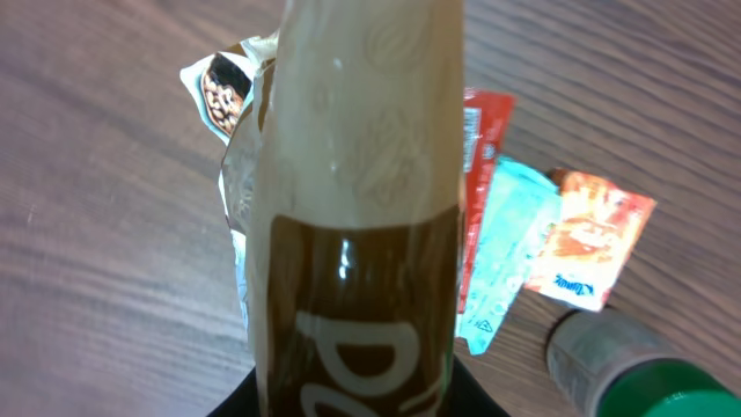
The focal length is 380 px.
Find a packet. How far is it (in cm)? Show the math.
Location: (606, 213)
Opposite edges: (561, 300), (606, 179)
Apparent size = sqrt((606 - 561)^2 + (300 - 179)^2) = 129 px
True size ≈ 7.5 cm
Distance = focal length * true size / apparent size = 380 * 7.5 / 129 = 22.1 cm
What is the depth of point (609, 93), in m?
0.222
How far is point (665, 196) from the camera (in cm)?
23.5
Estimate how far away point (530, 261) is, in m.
0.212
